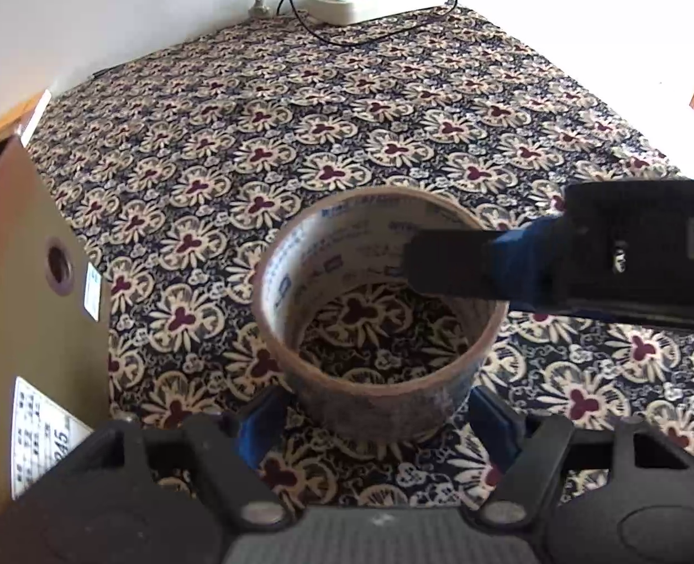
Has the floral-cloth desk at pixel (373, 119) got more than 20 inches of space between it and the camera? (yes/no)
no
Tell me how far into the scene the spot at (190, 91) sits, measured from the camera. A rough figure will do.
around 13 inches
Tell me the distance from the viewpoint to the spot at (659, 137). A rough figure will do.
around 10 inches
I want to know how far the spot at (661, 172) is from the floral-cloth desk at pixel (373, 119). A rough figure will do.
around 9 inches
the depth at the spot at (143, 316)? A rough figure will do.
around 8 inches
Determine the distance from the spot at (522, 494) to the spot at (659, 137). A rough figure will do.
around 14 inches
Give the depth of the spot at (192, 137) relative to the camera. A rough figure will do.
around 11 inches
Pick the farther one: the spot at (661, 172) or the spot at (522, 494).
the spot at (661, 172)
